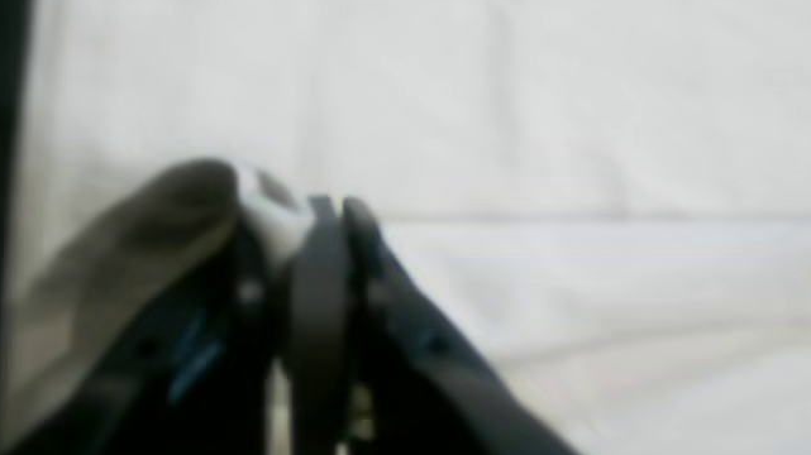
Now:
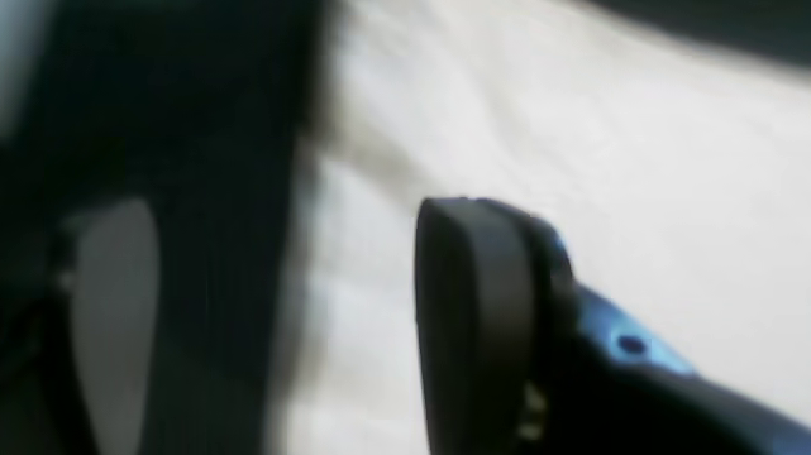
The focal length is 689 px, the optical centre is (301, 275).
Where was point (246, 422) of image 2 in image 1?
out of view
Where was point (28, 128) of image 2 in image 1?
out of view
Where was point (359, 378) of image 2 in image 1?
out of view
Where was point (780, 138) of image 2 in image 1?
out of view
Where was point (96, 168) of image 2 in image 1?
out of view
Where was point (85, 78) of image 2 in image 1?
out of view
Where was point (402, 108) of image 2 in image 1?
out of view
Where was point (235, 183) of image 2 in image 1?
out of view
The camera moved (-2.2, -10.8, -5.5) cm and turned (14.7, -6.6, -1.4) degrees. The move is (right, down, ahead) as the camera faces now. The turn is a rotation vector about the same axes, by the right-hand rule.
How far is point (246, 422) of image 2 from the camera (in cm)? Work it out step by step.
In image 1: out of view, so can't triangulate
Depth by eye ≈ 24.2 cm
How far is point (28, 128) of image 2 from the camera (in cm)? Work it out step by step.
In image 1: out of view, so can't triangulate
Depth by eye ≈ 27.3 cm
